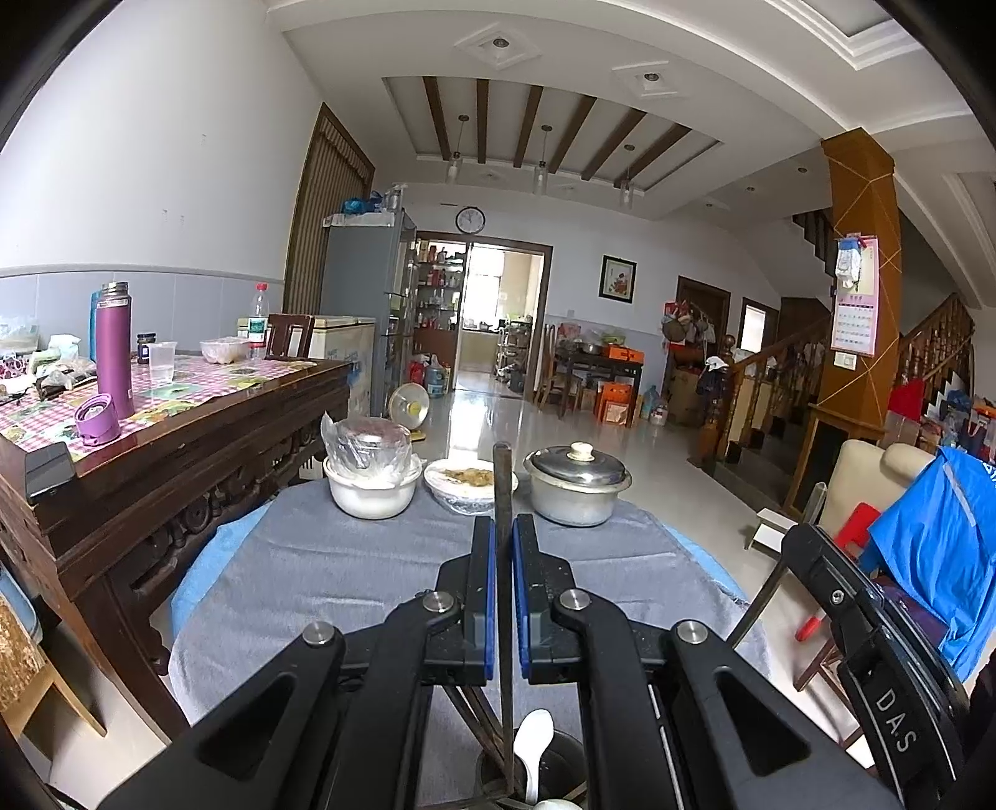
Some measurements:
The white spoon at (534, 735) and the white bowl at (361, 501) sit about 0.50 metres from each other.
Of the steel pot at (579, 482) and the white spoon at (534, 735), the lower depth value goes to the white spoon.
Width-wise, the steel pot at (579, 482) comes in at 0.20 metres.
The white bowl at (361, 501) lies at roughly 0.62 metres from the camera.
